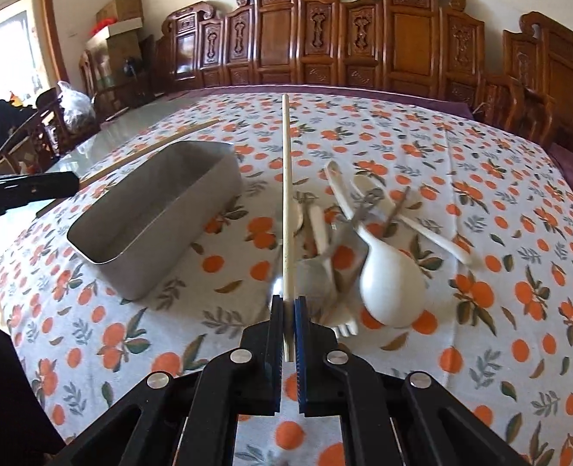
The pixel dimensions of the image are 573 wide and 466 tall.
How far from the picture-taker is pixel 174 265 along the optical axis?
0.24 metres

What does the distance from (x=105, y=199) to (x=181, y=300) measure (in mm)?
168

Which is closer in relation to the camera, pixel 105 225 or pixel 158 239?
pixel 158 239

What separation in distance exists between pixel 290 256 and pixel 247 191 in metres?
0.20

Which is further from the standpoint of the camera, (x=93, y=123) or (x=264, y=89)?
(x=93, y=123)

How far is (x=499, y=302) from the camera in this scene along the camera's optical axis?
17.3 centimetres

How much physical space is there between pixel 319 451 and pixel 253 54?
1634 millimetres

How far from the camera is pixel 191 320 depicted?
0.652ft

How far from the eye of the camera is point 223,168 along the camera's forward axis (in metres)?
0.28

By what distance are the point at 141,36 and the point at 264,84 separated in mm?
1280

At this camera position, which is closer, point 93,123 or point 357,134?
point 357,134

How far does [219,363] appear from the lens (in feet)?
0.23

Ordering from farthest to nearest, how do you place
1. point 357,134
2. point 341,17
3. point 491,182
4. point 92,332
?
point 341,17
point 357,134
point 491,182
point 92,332

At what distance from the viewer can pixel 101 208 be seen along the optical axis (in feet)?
0.85

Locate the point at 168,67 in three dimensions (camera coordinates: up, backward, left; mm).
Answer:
(1230, -1548, 869)

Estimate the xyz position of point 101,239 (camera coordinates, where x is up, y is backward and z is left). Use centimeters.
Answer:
(-0.7, -26.8, 22.5)

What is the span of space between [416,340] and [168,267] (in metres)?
0.23

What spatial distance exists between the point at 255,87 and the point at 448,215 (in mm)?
1292

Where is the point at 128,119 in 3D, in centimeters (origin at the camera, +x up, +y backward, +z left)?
(41.0, -77.3, 56.7)

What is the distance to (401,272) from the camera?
178 mm

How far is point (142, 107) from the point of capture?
2.909ft

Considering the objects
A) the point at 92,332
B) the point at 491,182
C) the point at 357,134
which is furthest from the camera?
the point at 357,134

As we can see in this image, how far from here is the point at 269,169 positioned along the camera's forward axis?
1.174ft
